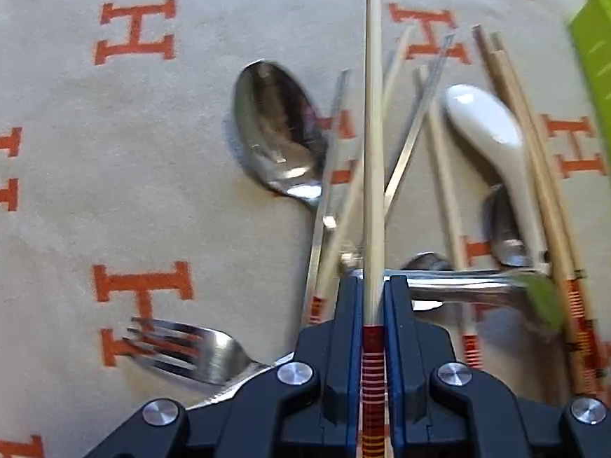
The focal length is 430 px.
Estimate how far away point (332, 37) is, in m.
0.24
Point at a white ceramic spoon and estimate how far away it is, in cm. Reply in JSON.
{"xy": [488, 134], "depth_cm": 22.5}
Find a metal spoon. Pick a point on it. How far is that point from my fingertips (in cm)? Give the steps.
Where the fingertips would meet: pixel (362, 295), depth ≈ 13.1 cm
Metal spoon: pixel (273, 134), depth ≈ 19.2 cm
Forward = object depth − fingertip depth = 19.2 − 13.1 = 6.1 cm
Right of the fingertips ≈ -4.1 cm
Down from the fingertips ≈ -5.7 cm
Straight-line distance = √(forward² + right² + down²) = √(6.1² + (-4.1)² + (-5.7)²) = 9.3 cm
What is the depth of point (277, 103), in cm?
19.3
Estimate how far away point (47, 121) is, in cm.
17.7
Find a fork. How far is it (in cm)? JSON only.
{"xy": [183, 349], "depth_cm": 16.5}
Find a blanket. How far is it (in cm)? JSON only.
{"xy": [50, 99], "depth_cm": 18.1}
